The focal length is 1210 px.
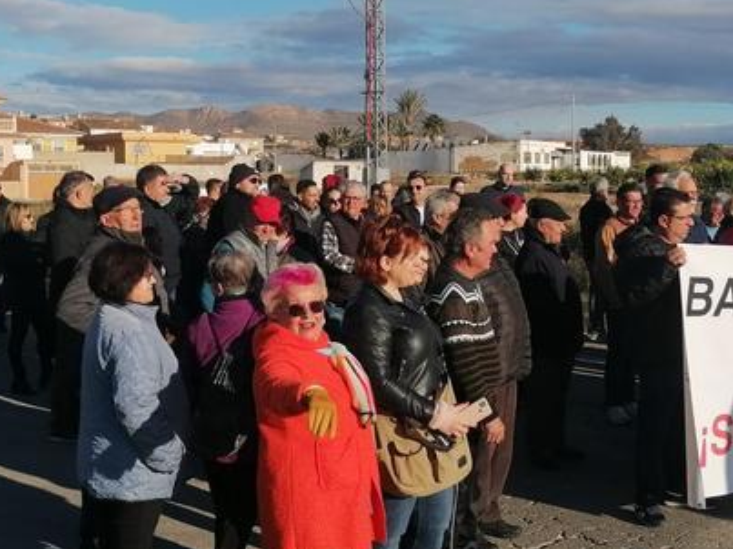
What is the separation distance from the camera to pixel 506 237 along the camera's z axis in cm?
903

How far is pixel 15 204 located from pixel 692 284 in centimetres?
681

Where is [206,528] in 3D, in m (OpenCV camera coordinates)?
(-0.87, 1.39, 6.80)

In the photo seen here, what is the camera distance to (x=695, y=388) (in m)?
6.58

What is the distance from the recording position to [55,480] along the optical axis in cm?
775

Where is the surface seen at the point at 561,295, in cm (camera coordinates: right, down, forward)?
(125, 13, 777)

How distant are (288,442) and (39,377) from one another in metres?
8.07

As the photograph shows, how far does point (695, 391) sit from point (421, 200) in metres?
6.02

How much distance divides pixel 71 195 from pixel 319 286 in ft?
16.2

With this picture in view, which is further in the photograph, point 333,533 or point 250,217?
point 250,217

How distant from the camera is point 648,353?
662 cm

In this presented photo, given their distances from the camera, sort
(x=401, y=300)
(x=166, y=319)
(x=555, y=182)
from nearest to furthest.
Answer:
(x=401, y=300) → (x=166, y=319) → (x=555, y=182)

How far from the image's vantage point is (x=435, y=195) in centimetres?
816

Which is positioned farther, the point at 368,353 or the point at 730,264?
the point at 730,264

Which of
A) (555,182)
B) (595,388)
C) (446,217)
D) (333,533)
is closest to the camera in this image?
(333,533)

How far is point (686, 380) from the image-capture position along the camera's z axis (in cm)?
657

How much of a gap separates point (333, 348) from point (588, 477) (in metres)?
3.91

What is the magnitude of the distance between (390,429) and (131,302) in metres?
1.11

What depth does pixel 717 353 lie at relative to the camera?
6701 millimetres

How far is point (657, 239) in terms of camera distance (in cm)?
668

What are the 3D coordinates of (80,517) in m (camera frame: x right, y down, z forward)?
(-1.50, 1.27, 6.54)

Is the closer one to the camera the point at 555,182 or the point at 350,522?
the point at 350,522

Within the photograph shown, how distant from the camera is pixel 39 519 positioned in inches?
274
